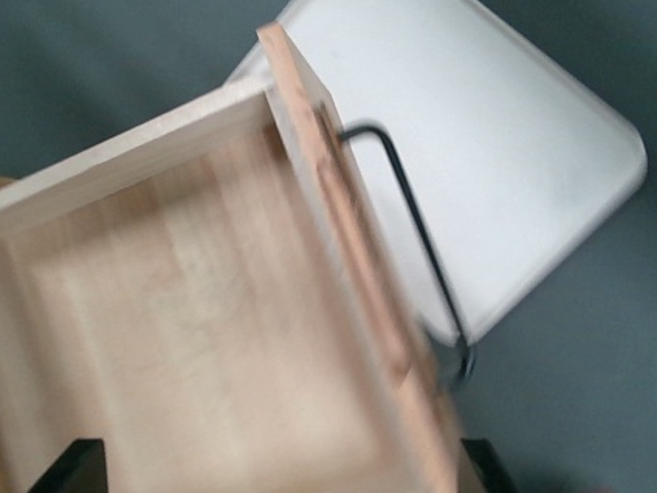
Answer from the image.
> For this image, determine the depth of the drawer at (199,321).
Approximately 39.1 centimeters
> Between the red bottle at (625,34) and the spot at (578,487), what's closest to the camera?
Not in this picture
